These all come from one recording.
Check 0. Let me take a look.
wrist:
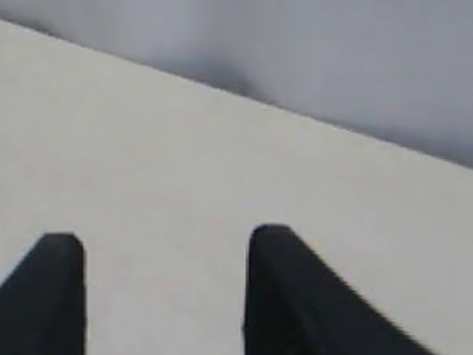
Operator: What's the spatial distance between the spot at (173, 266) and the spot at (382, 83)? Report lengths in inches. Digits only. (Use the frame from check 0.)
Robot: 8.4
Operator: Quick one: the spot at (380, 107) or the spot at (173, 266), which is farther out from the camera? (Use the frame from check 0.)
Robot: spot at (380, 107)
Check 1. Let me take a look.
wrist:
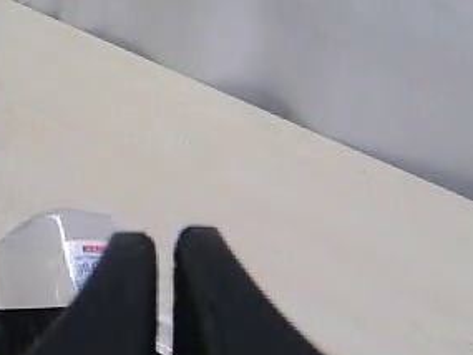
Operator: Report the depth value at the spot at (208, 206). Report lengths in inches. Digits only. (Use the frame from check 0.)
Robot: 21.5
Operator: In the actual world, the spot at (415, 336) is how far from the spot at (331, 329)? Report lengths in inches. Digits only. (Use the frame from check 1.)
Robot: 2.6
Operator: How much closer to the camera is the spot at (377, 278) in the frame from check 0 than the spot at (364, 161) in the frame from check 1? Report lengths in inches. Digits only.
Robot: 11.4
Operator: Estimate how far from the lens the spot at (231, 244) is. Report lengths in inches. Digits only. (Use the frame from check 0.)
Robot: 20.5
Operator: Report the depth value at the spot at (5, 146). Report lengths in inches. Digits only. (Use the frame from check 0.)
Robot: 22.4
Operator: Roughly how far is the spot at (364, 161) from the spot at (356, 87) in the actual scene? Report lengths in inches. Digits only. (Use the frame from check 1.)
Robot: 2.8
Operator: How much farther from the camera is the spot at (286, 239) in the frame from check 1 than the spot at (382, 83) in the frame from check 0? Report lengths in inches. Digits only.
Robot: 3.9
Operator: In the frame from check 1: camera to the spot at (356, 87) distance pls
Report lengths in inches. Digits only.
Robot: 31.1
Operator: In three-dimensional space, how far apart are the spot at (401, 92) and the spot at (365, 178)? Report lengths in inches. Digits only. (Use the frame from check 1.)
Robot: 3.4
